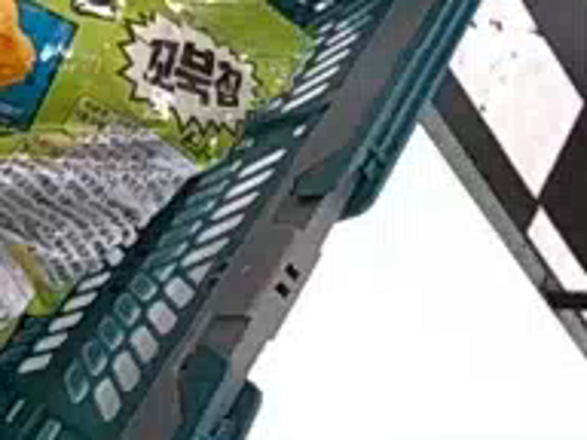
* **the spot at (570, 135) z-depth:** 2.08 meters.
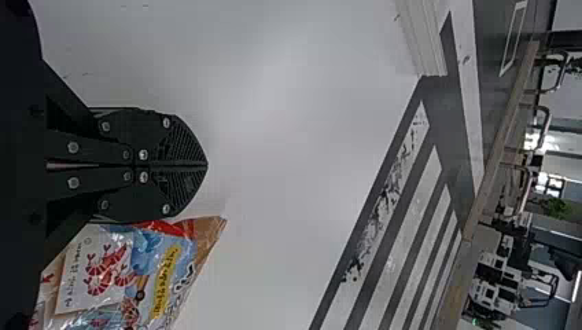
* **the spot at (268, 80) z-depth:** 0.27 meters.
